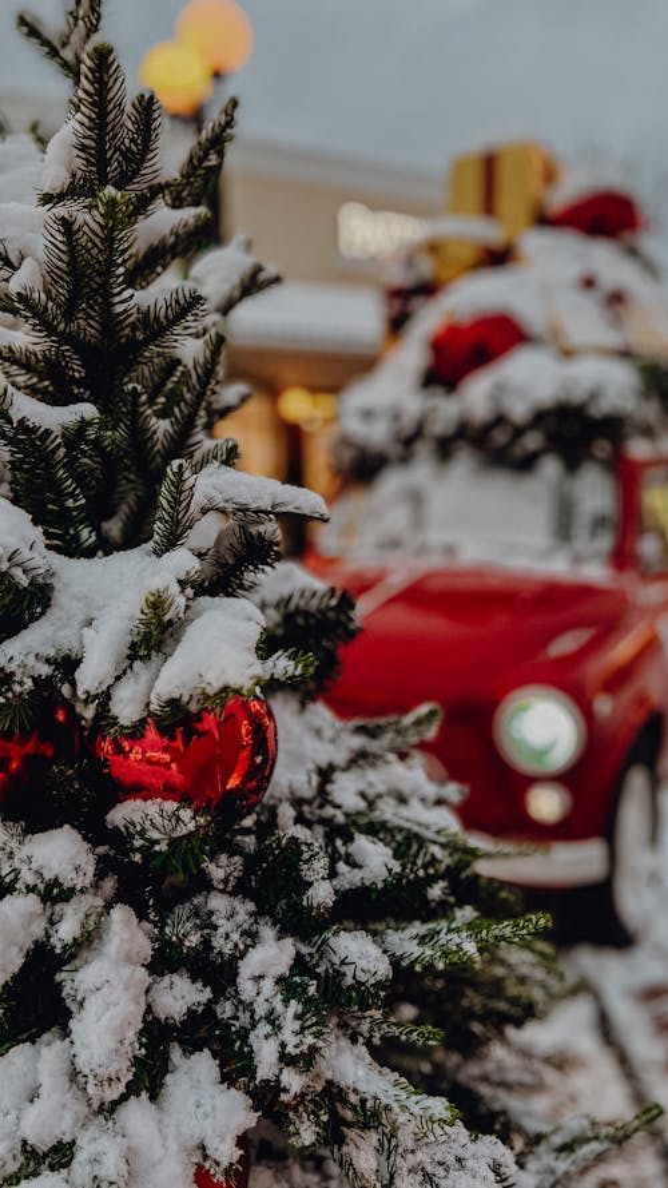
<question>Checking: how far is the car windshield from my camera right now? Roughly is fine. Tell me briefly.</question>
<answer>3.7 m from the camera.</answer>
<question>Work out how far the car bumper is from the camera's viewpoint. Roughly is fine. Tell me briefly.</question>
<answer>3.0 m or so.</answer>
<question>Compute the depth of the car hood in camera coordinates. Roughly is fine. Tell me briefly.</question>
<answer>It's about 3.1 m away.</answer>
